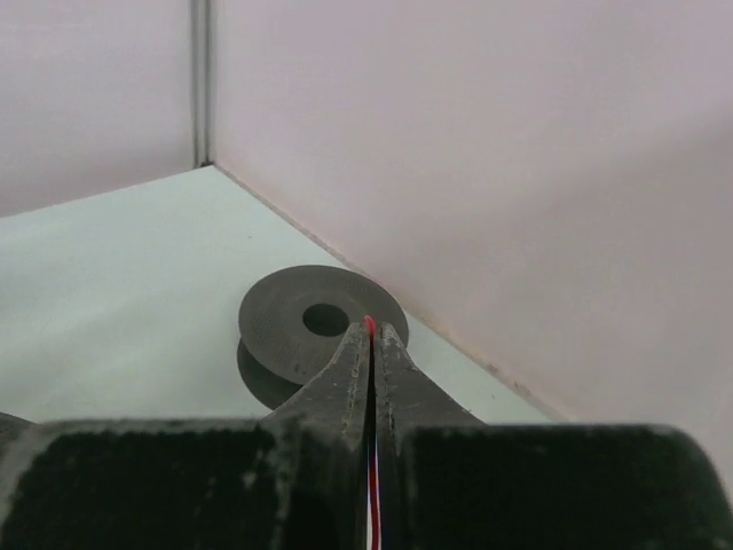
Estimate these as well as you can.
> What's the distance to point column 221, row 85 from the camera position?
85 cm
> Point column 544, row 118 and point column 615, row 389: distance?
32 cm
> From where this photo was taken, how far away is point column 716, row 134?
42 cm
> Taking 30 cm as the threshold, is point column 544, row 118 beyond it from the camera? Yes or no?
Yes
